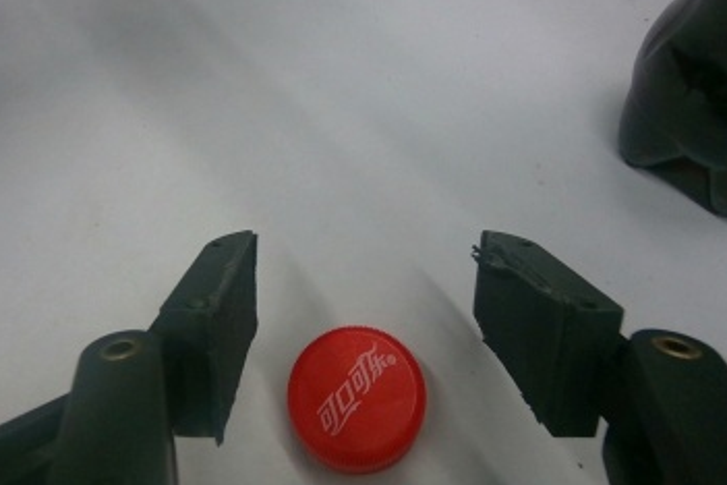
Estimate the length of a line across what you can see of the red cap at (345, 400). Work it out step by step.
Actual size ≈ 2.9 cm
Endpoints: (288, 400), (425, 400)
Apparent size = 425 − 288 = 137 px
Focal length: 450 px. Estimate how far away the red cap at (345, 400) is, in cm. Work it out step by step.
Distance from the camera = focal length × actual size ÷ apparent size = 450 × 2.9 ÷ 137 = 9.5 cm
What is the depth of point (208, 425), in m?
0.067
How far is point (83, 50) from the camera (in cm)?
18.5
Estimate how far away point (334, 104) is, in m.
0.156
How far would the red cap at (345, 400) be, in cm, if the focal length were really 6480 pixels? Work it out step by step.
Distance from the camera = focal length × actual size ÷ apparent size = 6480 × 2.9 ÷ 137 = 137.2 cm
